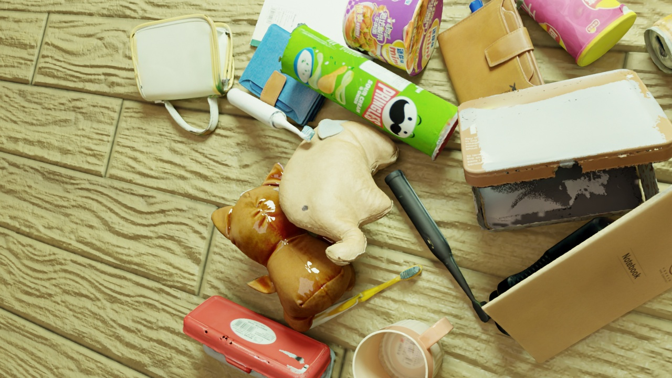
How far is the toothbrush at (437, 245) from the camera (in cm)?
59.6
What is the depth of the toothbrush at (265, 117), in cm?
65.9
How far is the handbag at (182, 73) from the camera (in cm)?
76.6
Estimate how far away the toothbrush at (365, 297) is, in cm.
63.0
